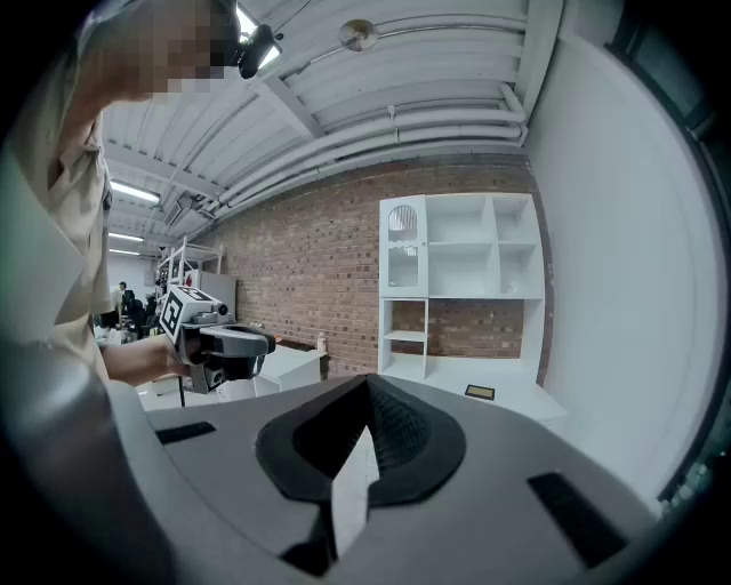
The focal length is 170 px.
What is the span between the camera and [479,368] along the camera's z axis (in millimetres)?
1037

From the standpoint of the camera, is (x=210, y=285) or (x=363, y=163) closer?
(x=363, y=163)

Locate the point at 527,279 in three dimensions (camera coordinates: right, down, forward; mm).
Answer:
(1026, -87, 882)

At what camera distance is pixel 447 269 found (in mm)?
1159

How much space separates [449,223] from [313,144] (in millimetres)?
1301

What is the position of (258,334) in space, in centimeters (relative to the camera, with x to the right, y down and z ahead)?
(-17.2, 6.5, 24.0)

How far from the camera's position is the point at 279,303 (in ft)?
5.88

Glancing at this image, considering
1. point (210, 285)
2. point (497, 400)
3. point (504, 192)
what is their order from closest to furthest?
point (497, 400)
point (504, 192)
point (210, 285)

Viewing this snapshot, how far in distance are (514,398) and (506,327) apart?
0.58m

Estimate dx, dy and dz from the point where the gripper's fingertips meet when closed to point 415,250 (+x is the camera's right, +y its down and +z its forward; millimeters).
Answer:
(287, -306, 897)

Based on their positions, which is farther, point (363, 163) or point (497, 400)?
point (363, 163)

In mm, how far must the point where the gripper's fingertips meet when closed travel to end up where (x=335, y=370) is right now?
1613

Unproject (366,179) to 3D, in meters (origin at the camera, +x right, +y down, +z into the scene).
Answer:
(-0.025, -1.083, 1.479)

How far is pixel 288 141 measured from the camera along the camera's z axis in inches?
55.11

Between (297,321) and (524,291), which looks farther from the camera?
(297,321)

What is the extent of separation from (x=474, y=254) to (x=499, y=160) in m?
0.98

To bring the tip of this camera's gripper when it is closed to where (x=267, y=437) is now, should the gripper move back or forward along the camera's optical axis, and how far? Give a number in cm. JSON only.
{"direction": "back", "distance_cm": 6.7}

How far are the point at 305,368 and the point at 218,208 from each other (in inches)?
104.96

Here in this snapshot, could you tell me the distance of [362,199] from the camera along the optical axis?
4.865ft

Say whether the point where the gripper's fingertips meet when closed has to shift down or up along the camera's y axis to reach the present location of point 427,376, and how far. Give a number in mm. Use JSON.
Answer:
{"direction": "down", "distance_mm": 483}

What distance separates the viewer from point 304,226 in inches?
67.00

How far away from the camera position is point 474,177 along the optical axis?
3.784ft

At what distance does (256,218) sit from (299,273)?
3.964 ft

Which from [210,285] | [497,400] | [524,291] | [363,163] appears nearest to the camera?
[497,400]

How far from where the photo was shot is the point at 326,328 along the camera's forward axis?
157.4 cm

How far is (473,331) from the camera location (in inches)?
45.37

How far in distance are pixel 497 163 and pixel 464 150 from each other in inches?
12.53
